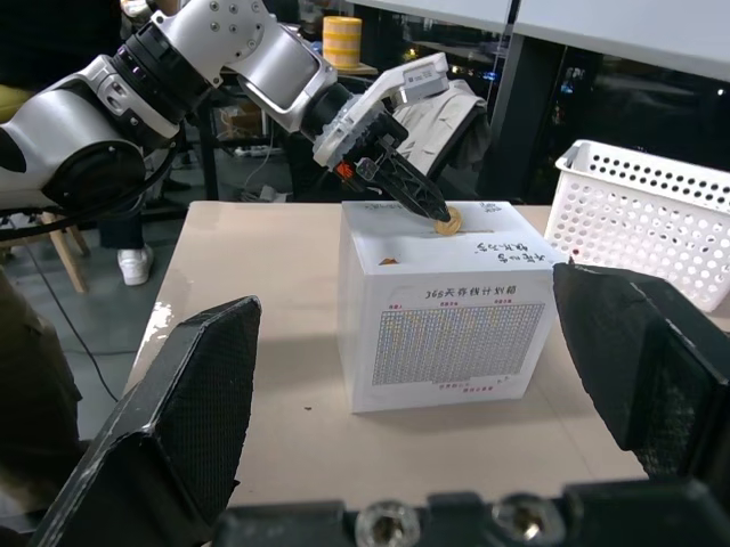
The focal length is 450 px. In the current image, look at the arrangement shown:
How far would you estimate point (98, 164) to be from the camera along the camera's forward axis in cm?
28.9

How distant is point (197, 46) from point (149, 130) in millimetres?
67

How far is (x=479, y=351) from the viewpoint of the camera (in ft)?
1.233

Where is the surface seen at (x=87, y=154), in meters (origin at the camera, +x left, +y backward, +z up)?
(0.174, -0.283, 0.075)

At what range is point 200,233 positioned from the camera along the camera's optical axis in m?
0.629

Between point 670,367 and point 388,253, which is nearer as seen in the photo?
point 670,367

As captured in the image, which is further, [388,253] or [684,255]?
[684,255]

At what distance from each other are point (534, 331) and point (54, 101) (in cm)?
38.6

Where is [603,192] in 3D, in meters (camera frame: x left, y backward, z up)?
(-0.302, -0.551, 0.100)

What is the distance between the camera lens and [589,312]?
8.4 centimetres

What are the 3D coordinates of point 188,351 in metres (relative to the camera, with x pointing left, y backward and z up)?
(0.027, -0.071, -0.012)

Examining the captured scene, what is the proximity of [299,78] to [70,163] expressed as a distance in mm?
161

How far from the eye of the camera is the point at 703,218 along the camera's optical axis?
0.499 metres

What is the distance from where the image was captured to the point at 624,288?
0.241ft

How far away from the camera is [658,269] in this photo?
529 mm

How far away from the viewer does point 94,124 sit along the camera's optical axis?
28.8cm

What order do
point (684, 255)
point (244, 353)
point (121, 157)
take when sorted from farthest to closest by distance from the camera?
point (684, 255) > point (121, 157) > point (244, 353)

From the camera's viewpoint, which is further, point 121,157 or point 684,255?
point 684,255

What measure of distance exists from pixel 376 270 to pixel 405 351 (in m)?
0.080

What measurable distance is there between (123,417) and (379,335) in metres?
0.286

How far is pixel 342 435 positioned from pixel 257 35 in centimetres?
31.9

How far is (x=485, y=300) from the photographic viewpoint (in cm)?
34.2

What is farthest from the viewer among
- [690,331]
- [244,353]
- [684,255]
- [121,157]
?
[684,255]
